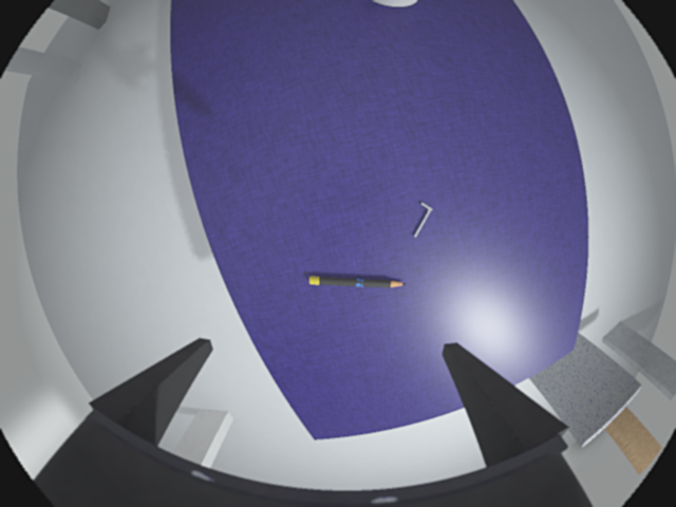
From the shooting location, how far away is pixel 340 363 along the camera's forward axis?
13.08 inches

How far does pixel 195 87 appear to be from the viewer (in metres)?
0.24

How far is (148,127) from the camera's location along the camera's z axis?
2.752 ft

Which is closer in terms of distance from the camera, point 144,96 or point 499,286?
point 499,286

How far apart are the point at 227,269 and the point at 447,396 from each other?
0.43m

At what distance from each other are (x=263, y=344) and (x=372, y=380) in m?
0.18

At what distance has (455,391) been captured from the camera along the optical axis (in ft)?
1.12

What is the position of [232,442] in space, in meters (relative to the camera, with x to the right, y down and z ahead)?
(-0.871, 1.563, 1.382)

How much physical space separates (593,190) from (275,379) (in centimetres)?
180.5

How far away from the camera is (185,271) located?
1.01m

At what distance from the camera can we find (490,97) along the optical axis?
22.8 cm

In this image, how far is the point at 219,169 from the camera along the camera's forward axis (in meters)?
0.27

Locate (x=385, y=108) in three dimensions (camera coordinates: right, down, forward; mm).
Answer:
(57, -176, 245)

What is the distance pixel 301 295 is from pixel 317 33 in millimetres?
363

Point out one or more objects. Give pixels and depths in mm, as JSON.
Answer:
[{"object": "pen", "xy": [354, 282], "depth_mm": 289}, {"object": "hex key", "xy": [424, 219], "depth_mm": 272}]

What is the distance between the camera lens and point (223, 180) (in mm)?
275

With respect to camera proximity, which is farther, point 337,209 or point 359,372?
point 359,372

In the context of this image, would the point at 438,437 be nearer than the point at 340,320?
No
